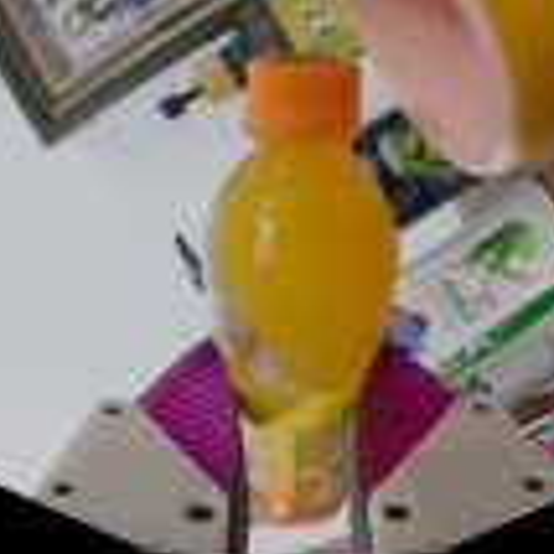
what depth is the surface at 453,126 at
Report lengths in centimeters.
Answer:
13.4 centimeters
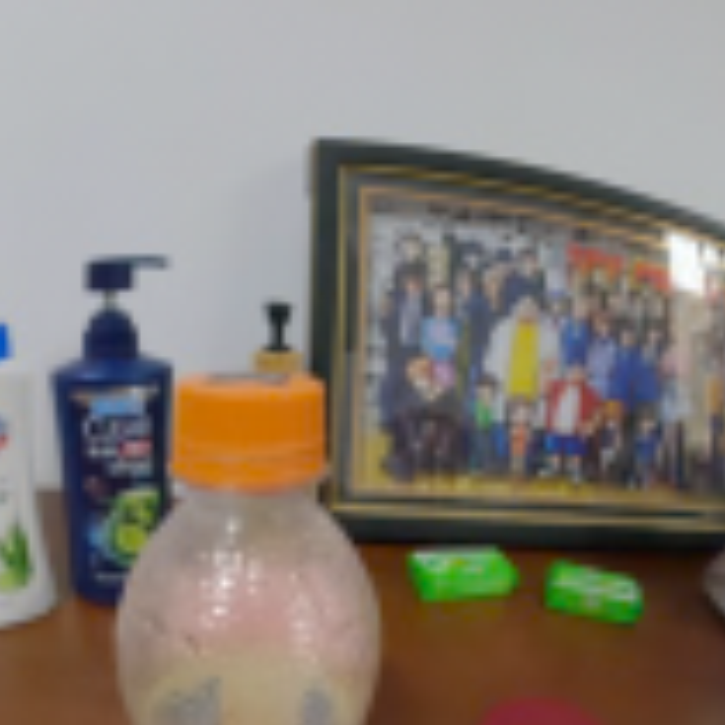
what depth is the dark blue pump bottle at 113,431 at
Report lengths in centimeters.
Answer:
36.0 centimeters
